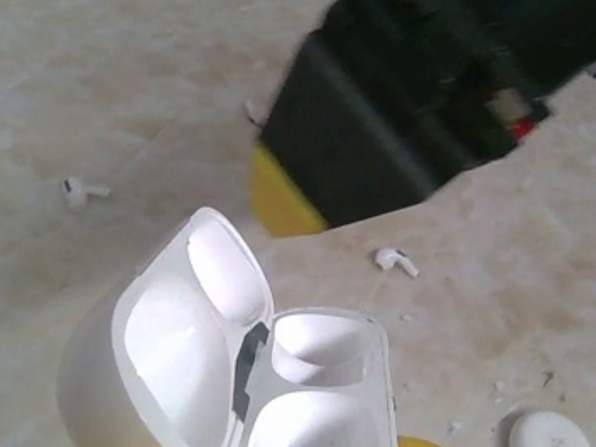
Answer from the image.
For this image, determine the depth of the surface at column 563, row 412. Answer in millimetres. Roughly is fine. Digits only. 425
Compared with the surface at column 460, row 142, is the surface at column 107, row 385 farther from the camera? no
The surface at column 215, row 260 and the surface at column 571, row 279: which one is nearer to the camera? surface at column 215, row 260
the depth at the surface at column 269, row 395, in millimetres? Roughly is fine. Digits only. 84
